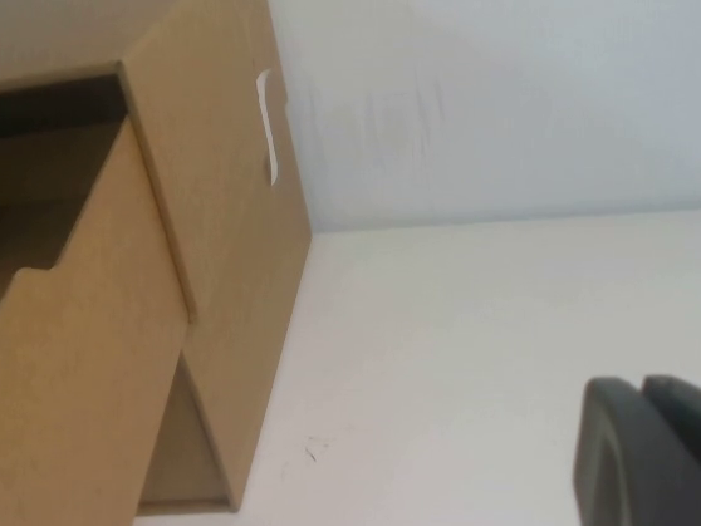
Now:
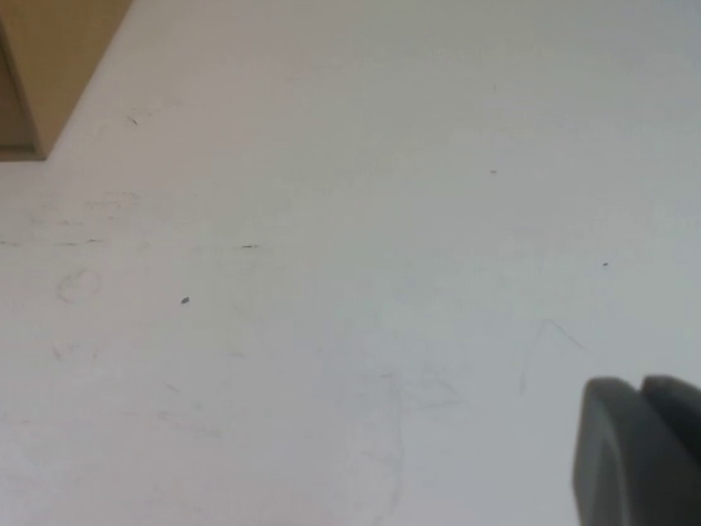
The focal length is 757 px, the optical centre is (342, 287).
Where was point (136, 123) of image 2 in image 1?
[314, 459]
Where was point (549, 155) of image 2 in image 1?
out of view
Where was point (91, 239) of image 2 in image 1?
out of view
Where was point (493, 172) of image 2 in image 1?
out of view
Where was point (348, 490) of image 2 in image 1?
out of view
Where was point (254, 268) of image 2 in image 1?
out of view
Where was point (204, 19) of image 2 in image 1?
[362, 312]
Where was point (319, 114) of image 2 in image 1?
[486, 447]
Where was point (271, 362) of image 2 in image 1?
out of view
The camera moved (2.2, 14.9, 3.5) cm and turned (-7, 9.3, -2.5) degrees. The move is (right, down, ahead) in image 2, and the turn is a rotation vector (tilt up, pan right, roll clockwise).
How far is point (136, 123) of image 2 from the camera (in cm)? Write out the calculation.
Same point in image 1: (314, 459)
Lens distortion: small
With the camera's turn undone = (314, 459) rotated by (7, -9.3, 2.5) degrees = (185, 362)
Parallax in y = 362 - 123 = 239 px
Pixels from centre = 362 - 287 = 75 px
Depth = (focal length * move down - pixels from centre * move ahead) / parallax = (757 * 14.9 - 75 * 3.5) / 239 = (11279.3 - 262.5) / 239 = 11016.8 / 239 = 46.1 cm
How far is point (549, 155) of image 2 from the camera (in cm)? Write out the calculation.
Same point in image 1: out of view, so can't triangulate
Depth by eye ~ 41.7 cm
